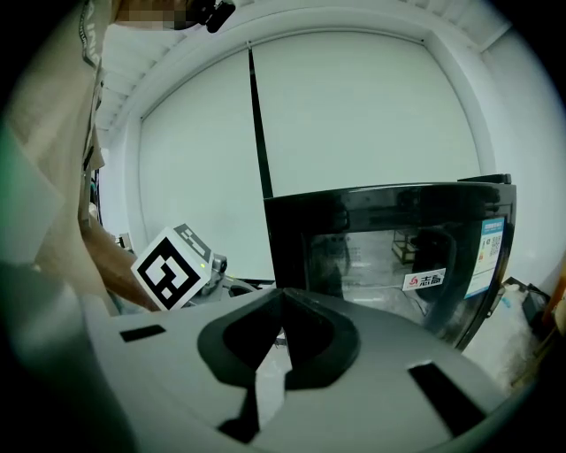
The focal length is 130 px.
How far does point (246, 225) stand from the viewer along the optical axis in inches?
35.13

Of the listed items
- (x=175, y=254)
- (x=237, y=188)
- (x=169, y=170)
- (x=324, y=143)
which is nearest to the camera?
(x=175, y=254)

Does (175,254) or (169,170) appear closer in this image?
(175,254)

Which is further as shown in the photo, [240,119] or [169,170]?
[169,170]

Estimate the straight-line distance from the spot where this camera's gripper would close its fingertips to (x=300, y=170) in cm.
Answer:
79.6

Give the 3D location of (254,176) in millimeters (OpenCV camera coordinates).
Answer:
(-189, -304, 828)

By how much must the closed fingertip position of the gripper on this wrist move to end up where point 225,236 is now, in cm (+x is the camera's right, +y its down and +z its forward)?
(-42.7, 4.5, 83.7)

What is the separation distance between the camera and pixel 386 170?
65.3cm

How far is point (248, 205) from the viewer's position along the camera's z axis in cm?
86.7

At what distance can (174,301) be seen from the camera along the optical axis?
108mm

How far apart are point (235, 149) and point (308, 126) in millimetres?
505

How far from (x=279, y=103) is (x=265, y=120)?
0.161 metres

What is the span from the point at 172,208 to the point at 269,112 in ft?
3.790

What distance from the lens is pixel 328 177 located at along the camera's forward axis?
2.488 feet

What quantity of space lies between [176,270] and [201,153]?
111.2 cm

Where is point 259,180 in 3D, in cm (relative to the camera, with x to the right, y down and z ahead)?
(-15.3, -27.2, 82.6)

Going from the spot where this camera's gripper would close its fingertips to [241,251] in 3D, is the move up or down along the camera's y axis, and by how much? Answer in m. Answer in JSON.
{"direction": "down", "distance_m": 0.152}

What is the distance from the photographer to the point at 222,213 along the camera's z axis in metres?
0.917

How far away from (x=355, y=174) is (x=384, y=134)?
0.334 m

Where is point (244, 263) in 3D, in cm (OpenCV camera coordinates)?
(-28.8, 29.5, 94.6)

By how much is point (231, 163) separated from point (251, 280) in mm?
887

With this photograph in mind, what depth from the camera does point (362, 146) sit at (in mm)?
668

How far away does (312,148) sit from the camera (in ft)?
2.460

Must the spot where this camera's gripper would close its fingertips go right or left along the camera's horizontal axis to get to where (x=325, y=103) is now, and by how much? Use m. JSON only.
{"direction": "right", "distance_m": 0.280}

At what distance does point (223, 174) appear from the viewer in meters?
0.870

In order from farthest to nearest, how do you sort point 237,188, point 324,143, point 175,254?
point 237,188 → point 324,143 → point 175,254
